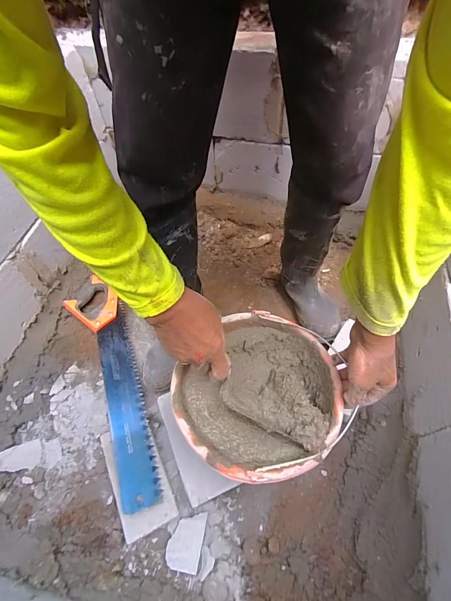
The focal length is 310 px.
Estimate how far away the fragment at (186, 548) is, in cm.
54.5
